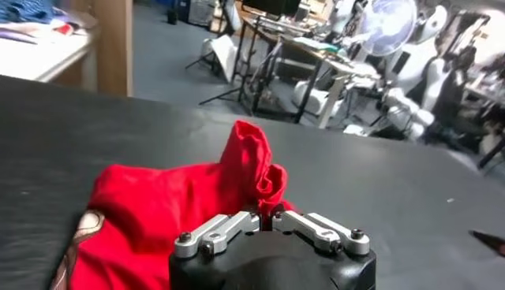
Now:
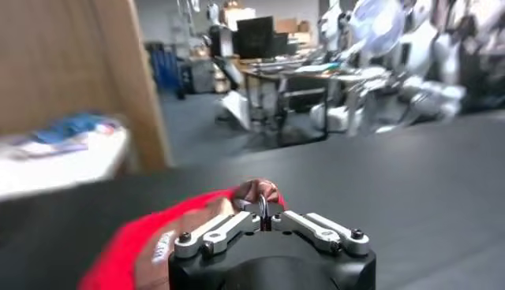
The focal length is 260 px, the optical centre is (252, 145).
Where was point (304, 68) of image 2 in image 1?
[304, 40]
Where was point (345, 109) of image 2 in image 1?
[327, 95]
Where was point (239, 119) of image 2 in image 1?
[223, 67]
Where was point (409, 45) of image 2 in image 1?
[408, 56]
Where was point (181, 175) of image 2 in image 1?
[130, 110]
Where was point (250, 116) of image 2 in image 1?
[235, 68]
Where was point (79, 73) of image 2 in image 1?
out of view
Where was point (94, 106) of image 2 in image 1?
out of view
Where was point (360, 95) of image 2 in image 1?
[346, 87]
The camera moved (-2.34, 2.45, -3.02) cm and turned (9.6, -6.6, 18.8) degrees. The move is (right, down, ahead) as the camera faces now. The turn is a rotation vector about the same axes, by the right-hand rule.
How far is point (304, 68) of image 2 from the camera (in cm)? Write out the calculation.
In image 1: (304, 40)
Lens distortion: small
Corrected for the turn = (304, 40) rotated by (-9.6, 6.6, -18.8) degrees = (303, 70)
Shift in y = 70 - 68 = 2 px, too small to triangulate
Estimated depth: about 215.2 cm
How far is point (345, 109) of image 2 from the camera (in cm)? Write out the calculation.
In image 1: (327, 95)
Lens distortion: small
Corrected for the turn = (327, 95) rotated by (-9.6, 6.6, -18.8) degrees = (344, 111)
Shift in y = 111 - 109 = 2 px, too small to triangulate
Estimated depth: about 291.5 cm
